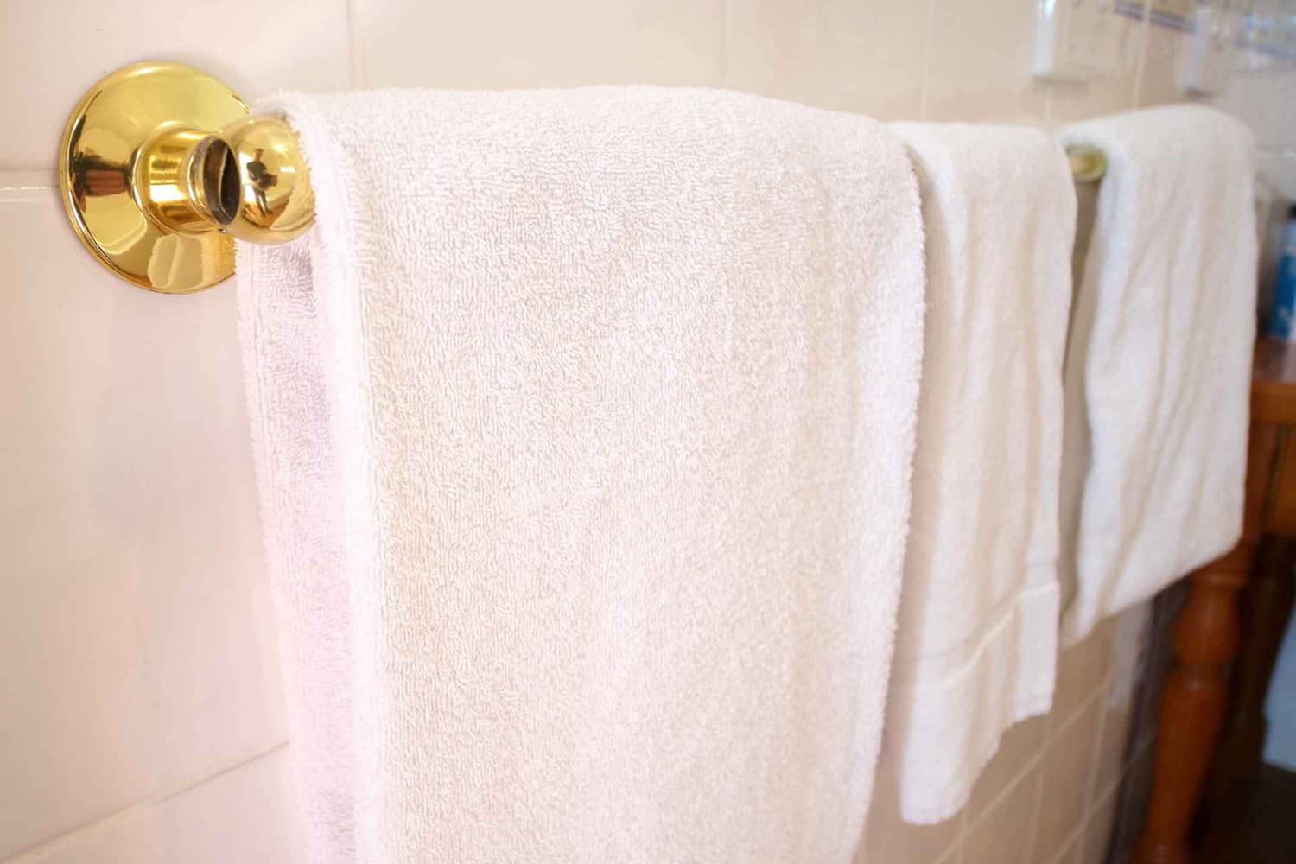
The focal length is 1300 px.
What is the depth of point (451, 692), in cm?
40.0
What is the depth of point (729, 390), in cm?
44.4
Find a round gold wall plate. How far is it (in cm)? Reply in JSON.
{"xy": [136, 148], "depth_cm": 39.2}
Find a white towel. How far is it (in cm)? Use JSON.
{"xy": [984, 454], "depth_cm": 55.2}
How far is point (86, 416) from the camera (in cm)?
40.1
